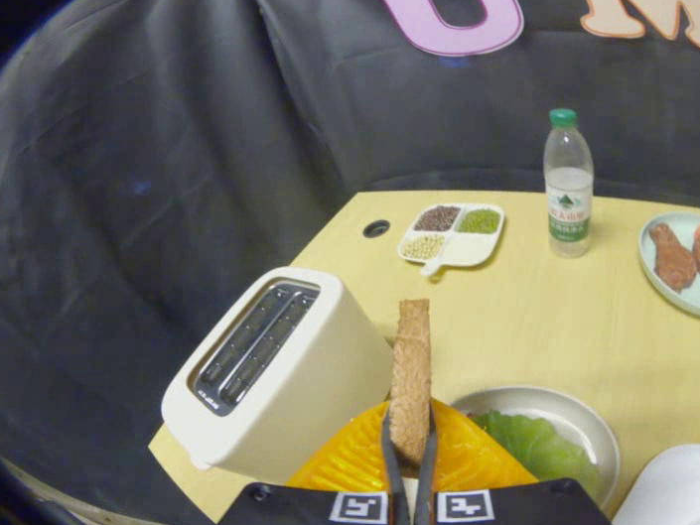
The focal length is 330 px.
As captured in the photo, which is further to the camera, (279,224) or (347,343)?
(279,224)

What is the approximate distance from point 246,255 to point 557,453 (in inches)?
31.17

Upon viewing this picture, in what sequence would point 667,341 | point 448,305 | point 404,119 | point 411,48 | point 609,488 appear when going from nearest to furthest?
point 609,488 < point 667,341 < point 448,305 < point 411,48 < point 404,119

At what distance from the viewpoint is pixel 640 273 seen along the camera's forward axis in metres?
0.298

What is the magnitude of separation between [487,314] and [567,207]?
18.3 centimetres

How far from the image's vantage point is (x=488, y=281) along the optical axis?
0.410m

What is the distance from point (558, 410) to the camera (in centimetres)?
22.7

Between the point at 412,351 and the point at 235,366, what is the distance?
0.185 m

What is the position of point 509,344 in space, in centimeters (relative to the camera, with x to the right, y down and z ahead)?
(17.7, 10.7, 32.3)

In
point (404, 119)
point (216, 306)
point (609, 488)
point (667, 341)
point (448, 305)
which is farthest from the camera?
point (216, 306)

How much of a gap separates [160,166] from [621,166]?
96.7 cm

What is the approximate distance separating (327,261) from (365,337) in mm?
324

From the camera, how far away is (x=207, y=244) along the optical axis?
74.3cm

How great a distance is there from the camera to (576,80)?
36.7 cm

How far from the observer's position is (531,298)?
35.8 cm

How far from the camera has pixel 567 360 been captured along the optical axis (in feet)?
0.901

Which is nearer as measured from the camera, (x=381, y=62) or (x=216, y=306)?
(x=381, y=62)

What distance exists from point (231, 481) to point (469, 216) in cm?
58.5

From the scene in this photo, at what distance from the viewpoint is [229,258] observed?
0.787 meters

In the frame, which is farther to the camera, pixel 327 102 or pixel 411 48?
pixel 327 102

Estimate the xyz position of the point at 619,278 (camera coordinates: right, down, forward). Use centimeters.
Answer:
(34.1, 1.9, 31.3)

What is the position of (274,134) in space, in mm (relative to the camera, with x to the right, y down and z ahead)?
(-203, -366, 749)

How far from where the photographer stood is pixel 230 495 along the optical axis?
0.950 feet
